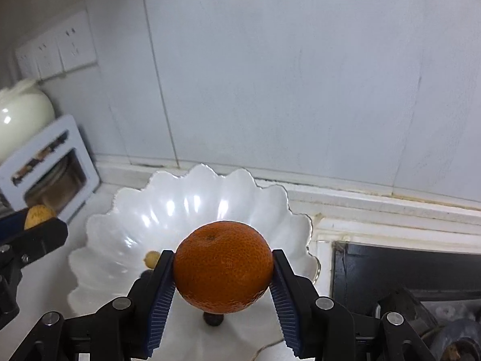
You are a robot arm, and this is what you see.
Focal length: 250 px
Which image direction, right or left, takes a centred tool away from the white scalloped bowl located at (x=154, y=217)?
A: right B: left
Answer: A: right
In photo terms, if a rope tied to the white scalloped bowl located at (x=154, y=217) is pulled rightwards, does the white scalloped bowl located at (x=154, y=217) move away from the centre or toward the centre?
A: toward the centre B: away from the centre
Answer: A: toward the centre
